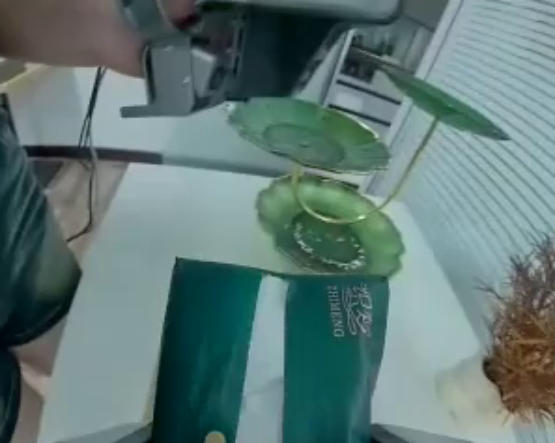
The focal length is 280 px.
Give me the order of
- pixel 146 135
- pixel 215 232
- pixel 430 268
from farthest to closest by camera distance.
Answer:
pixel 146 135 → pixel 430 268 → pixel 215 232

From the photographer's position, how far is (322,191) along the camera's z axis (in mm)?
548

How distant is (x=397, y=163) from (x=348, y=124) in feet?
1.576

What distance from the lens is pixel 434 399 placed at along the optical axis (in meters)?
0.300

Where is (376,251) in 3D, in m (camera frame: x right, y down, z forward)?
(0.169, 0.047, 0.469)

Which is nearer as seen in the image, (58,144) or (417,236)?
(417,236)

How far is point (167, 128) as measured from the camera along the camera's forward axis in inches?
63.36

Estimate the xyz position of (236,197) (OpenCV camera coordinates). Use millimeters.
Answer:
(-73, -45, 512)

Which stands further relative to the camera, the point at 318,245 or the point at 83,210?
the point at 83,210

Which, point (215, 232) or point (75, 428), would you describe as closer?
point (75, 428)

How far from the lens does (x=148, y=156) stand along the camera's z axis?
5.550ft

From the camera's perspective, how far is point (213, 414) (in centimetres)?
7.3

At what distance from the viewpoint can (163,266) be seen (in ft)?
1.156

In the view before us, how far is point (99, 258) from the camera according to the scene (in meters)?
0.333

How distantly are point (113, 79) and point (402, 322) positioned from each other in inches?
70.45

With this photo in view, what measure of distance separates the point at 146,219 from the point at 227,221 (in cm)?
12.6

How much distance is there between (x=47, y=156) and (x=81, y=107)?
0.453 meters

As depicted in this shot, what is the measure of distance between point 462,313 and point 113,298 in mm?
566

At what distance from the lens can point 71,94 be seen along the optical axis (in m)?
1.433

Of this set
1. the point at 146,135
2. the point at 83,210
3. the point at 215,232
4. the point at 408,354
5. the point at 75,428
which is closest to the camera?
the point at 75,428

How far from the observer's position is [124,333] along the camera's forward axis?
26.6 cm

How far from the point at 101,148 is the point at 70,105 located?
0.328 meters

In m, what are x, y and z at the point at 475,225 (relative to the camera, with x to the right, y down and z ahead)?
(0.419, -0.008, 0.541)
